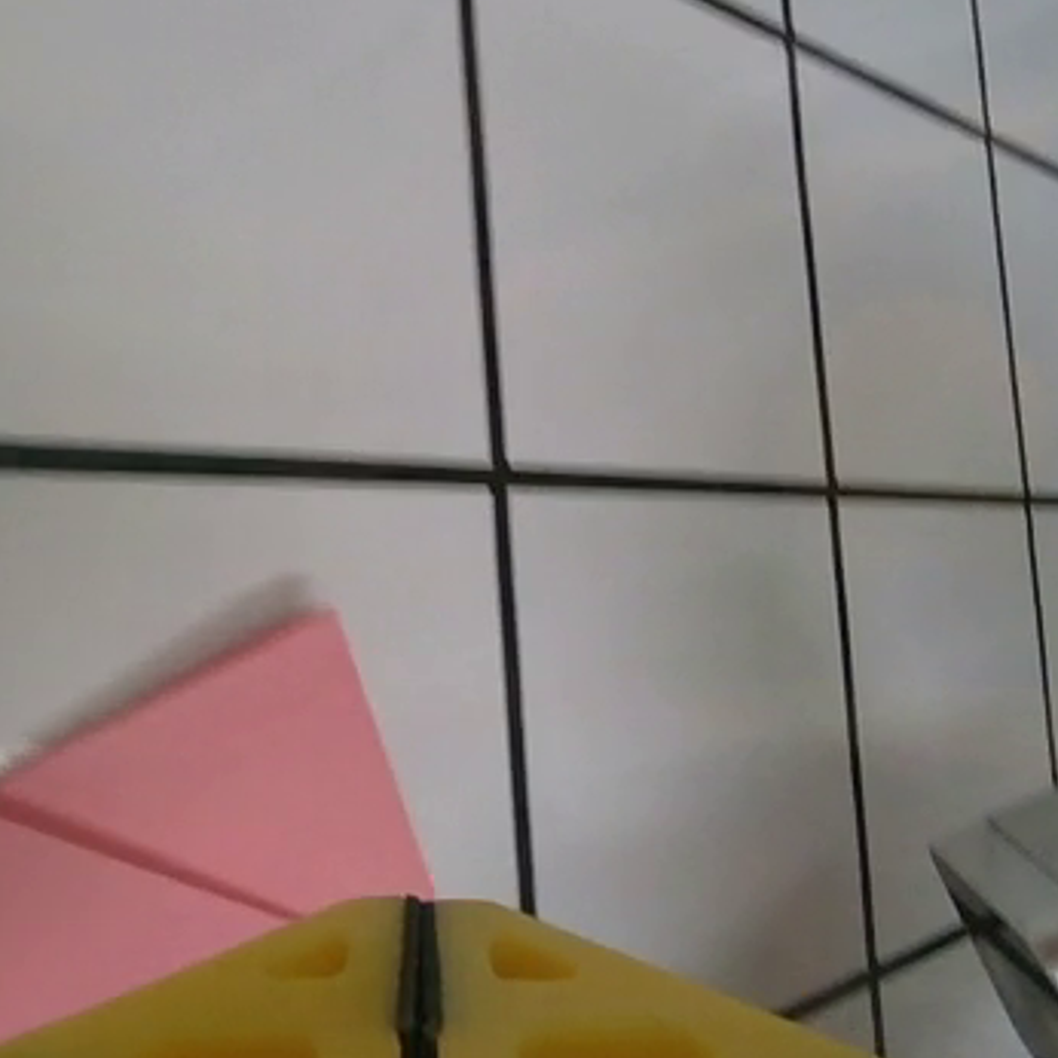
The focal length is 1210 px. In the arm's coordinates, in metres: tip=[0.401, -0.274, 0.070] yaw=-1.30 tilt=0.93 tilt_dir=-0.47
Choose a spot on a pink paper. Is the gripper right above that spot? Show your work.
Pink paper: pixel (243, 781)
Spot straight below the gripper: (66, 881)
Gap right in the image ≈ 0.024 m
Gap up in the image ≈ 0.010 m
Image right, in the arm's axes = (cos(yaw), sin(yaw)) = (cos(-1.30), sin(-1.30)) = (0.267, -0.964)
Image up, in the arm's axes = (-sin(yaw), cos(yaw)) = (0.964, 0.267)
Move = gap right × image right + gap up × image up = 0.024 × (0.267, -0.964) + 0.010 × (0.964, 0.267) = (0.016, -0.020) m
New position = tip + move = (0.401, -0.274) + (0.016, -0.020) = (0.417, -0.294) m
Length of the move = √(0.016² + (-0.020)²) = 0.026 m
Lined up (within 0.02 m)? 0.026 ≥ 0.02, so no
